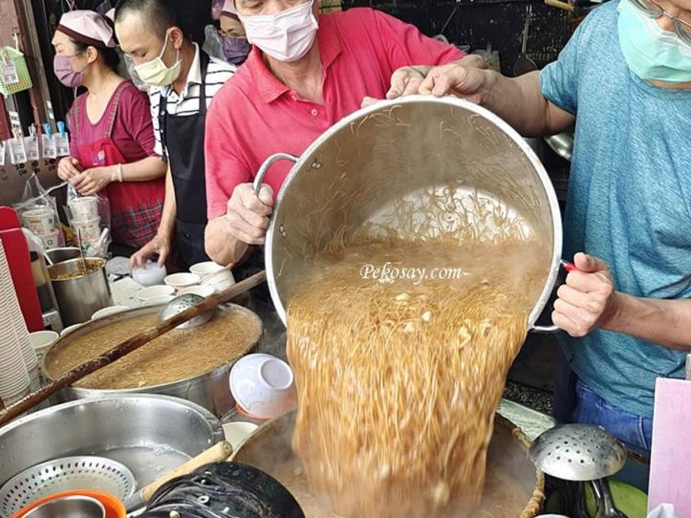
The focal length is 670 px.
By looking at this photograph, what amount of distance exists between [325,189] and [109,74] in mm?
2751

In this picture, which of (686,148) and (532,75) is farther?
(532,75)

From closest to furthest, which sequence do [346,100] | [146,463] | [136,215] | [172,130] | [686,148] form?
[686,148]
[146,463]
[346,100]
[172,130]
[136,215]

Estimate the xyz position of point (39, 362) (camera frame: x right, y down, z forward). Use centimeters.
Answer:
(-99, 34, 219)

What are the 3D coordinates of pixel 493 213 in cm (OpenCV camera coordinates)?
(41, -13, 185)

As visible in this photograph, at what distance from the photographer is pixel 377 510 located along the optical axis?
154cm

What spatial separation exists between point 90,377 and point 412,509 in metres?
1.20

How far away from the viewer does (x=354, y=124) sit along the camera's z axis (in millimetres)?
1602

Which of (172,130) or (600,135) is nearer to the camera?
(600,135)

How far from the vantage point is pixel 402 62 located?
2271mm

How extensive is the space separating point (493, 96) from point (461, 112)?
32 cm

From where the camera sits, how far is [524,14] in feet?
19.8

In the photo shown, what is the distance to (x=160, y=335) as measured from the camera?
2.32 metres

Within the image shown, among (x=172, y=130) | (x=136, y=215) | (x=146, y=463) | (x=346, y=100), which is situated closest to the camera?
(x=146, y=463)

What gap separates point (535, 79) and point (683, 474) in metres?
1.20

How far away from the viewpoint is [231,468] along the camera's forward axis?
95cm

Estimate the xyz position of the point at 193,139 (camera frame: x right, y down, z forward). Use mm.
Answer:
(-712, -562, 3185)

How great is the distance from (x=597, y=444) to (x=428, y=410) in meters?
0.38

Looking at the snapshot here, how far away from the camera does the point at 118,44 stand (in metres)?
4.08

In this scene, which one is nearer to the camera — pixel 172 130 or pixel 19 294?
pixel 19 294

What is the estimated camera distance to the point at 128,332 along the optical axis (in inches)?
97.1

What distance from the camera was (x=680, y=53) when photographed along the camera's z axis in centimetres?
134

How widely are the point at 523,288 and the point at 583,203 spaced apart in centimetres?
30
